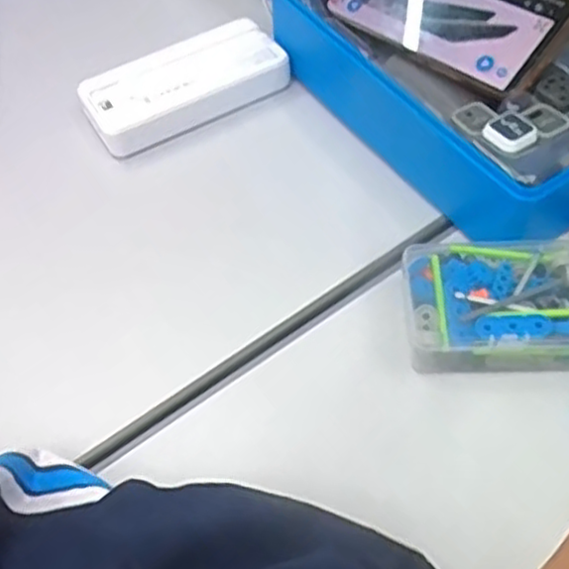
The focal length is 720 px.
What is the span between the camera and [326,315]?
41.9 cm

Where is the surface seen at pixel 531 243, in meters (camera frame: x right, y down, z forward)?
(0.136, -0.023, 0.399)

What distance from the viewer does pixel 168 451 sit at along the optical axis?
37.9cm

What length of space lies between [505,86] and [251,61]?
18.0cm

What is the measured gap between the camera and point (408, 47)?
18.12 inches

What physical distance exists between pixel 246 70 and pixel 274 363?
223mm

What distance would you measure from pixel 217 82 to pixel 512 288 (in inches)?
9.92

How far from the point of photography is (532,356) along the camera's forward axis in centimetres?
37.2

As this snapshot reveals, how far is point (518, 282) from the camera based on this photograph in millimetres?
385

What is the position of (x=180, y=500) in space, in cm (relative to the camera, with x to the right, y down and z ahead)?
(-4.5, 9.3, 31.0)

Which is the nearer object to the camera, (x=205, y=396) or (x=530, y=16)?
(x=205, y=396)

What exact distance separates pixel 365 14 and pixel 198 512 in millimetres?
342

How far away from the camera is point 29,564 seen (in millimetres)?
284

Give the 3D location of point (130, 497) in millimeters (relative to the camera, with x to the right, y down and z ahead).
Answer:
(-66, 91, 309)

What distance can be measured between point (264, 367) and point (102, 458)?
0.325 feet

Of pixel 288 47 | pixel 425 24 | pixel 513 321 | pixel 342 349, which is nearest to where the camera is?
pixel 513 321

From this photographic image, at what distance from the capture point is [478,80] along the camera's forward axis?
438 millimetres

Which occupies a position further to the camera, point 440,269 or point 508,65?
point 508,65

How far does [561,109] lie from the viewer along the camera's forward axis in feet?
1.347

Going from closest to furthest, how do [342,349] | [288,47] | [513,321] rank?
[513,321] < [342,349] < [288,47]

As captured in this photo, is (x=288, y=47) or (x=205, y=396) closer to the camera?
(x=205, y=396)

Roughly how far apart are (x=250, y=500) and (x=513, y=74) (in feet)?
0.948

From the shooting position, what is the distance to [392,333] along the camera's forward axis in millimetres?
406
